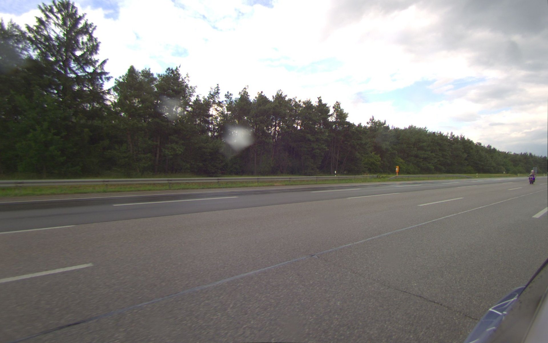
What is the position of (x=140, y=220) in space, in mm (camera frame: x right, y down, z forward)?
(-3697, 1419, 8067)

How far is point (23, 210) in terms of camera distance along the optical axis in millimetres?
9484

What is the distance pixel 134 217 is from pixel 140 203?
126 inches

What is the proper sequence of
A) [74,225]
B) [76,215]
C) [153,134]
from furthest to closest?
[153,134]
[76,215]
[74,225]

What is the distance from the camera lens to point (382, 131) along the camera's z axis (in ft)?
224

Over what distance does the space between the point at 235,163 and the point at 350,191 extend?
2553cm

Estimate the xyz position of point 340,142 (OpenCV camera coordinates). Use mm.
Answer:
(14025, -4971, 56222)

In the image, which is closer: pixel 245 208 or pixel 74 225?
pixel 74 225

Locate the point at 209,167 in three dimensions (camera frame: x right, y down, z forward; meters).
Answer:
(-7.32, -0.05, 34.04)

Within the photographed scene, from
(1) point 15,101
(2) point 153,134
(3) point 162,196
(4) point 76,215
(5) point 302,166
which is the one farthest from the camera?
(5) point 302,166

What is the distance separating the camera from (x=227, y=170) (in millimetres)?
39427

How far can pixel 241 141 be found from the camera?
4246cm

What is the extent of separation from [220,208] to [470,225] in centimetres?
770

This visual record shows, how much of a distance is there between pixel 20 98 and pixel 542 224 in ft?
104

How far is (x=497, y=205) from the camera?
11998 millimetres

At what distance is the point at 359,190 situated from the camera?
19.6 metres

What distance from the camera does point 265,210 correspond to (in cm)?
999

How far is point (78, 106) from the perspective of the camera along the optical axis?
2806cm

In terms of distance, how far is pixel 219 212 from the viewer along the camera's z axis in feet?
31.4

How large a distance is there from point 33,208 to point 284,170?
3532cm

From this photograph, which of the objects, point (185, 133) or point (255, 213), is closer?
point (255, 213)

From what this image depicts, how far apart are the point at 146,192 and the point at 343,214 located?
12.0 meters
